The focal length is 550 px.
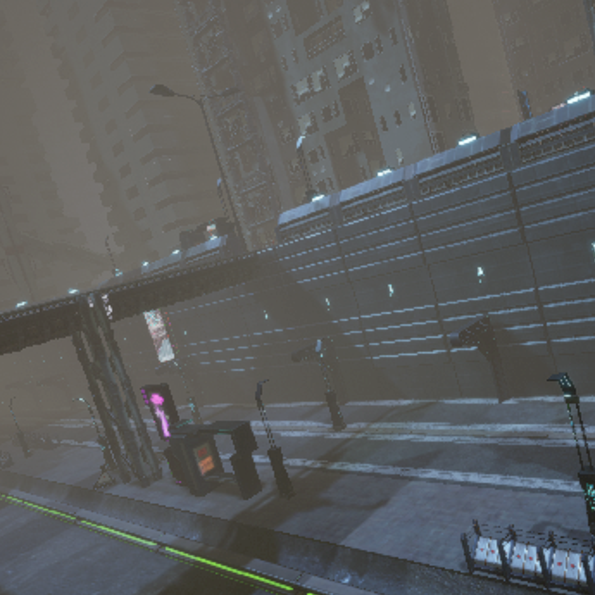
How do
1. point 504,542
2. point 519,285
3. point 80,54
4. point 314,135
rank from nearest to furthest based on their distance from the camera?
point 504,542 → point 519,285 → point 314,135 → point 80,54

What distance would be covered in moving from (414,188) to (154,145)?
159 feet

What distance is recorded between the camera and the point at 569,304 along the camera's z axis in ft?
86.7

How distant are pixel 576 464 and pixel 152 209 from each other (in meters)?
65.0

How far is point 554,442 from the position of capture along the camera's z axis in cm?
2309

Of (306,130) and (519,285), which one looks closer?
(519,285)

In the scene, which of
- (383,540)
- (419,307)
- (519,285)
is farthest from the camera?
(419,307)

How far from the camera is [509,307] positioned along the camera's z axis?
1131 inches

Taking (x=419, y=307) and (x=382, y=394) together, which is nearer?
(x=419, y=307)

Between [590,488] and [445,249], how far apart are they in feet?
56.0

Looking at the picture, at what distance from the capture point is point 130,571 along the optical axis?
1013 inches

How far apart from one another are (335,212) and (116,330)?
3378cm

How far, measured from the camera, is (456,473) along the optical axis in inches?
908

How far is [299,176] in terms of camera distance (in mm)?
55787

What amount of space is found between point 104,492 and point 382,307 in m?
21.1

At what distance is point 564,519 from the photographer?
17.4 m

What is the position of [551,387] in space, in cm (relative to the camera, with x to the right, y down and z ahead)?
(1356, 481, 2831)

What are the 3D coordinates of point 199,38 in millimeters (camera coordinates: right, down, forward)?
(-9649, -25939, 57976)

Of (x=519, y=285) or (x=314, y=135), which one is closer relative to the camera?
(x=519, y=285)

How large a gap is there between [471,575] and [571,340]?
1494cm

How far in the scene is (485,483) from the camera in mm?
21396

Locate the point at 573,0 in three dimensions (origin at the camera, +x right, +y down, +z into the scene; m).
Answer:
(28.17, -29.95, 55.85)

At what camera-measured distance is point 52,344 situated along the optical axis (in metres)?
73.4
